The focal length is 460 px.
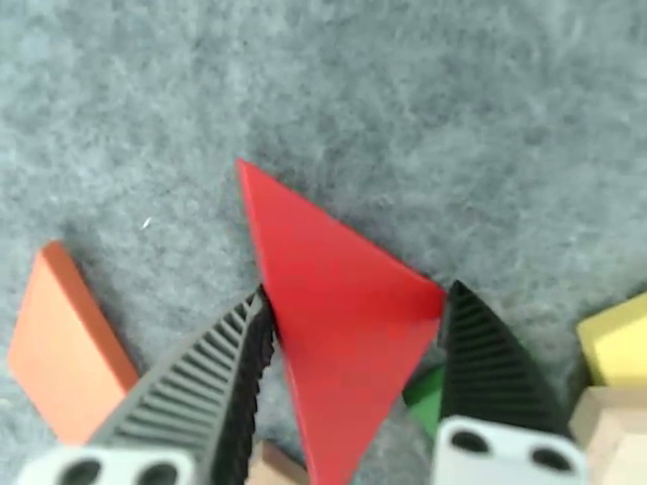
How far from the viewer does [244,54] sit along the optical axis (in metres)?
0.102

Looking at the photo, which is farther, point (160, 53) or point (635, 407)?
point (635, 407)

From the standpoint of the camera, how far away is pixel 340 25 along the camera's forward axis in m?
0.102

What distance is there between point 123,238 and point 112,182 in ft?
0.047

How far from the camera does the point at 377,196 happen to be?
11.6 centimetres

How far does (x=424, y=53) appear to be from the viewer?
4.13 inches

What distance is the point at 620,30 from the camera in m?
0.106

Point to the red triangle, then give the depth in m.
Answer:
(324,264), 0.110 m

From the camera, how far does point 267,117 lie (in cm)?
10.7

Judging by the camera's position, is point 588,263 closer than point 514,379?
No

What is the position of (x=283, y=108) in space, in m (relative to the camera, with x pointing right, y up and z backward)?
(-0.009, 0.032, -0.107)

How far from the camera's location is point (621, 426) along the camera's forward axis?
12.5cm

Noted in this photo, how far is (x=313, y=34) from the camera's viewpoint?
102 millimetres

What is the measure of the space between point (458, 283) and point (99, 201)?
92 millimetres

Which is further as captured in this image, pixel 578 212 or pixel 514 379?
pixel 578 212

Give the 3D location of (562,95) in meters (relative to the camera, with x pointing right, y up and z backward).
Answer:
(0.058, 0.036, -0.110)

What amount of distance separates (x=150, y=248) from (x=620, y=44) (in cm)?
12.4
